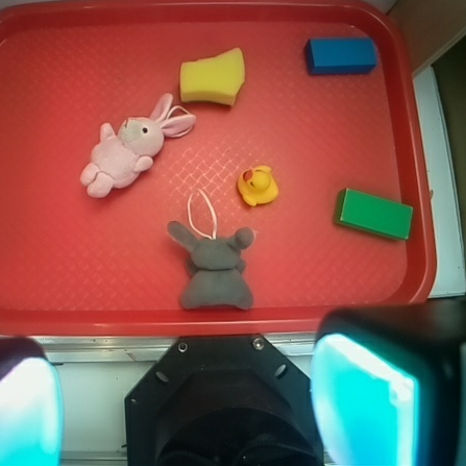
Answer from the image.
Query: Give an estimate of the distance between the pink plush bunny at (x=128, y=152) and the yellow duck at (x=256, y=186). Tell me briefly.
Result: 4.2 inches or so.
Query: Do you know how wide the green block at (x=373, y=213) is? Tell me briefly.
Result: 1.3 inches or so.
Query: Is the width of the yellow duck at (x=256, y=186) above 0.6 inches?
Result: Yes
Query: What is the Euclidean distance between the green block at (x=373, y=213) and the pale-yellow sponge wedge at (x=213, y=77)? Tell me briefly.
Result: 6.9 inches or so.
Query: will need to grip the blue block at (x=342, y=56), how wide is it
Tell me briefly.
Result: I'd say 1.3 inches.
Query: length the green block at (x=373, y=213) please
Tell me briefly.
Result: My estimate is 2.5 inches.
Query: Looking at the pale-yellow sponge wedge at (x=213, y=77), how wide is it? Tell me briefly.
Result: The pale-yellow sponge wedge at (x=213, y=77): about 1.5 inches.
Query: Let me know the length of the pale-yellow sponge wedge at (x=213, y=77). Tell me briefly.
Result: It measures roughly 2.1 inches.
